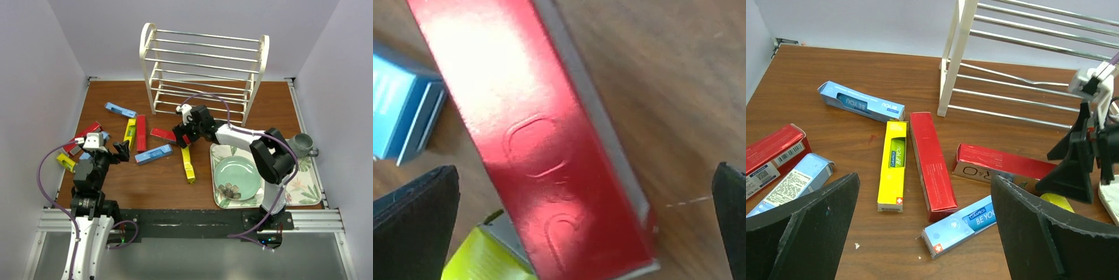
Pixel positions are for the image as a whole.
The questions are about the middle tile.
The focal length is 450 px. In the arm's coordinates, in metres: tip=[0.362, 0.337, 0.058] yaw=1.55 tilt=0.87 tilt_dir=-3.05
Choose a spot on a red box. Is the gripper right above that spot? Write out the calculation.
Red box: at (489, 58)
Where the gripper would land: (584, 175)
Error right in the image ~ -0.032 m
Error up in the image ~ 0.038 m
Image right, in the arm's axes = (cos(yaw), sin(yaw)) = (cos(1.55), sin(1.55)) = (0.021, 1.000)
Image up, in the arm's axes = (-sin(yaw), cos(yaw)) = (-1.000, 0.021)
Move = error right * image right + error up * image up = -0.032 * (0.021, 1.000) + 0.038 * (-1.000, 0.021) = (-0.039, -0.031) m
Target = tip + move = (0.362, 0.337) + (-0.039, -0.031) = (0.323, 0.306) m
Distance to move = sqrt((-0.039)**2 + (-0.031)**2) = 0.050 m
Lined up (within 0.02 m)? 0.050 >= 0.02, so no
